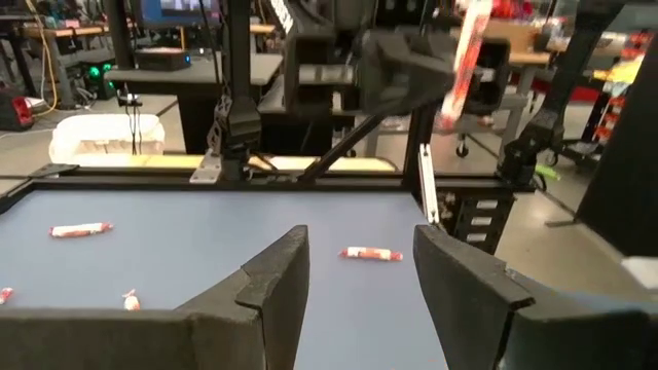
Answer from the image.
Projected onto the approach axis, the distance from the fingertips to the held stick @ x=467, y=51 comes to 10.4 centimetres.
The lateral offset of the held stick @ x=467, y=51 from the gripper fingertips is 6.5 centimetres right.
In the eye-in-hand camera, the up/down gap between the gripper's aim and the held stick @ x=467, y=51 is 6.4 centimetres up.
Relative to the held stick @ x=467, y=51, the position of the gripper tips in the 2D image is lower.
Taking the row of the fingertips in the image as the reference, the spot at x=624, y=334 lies below it.
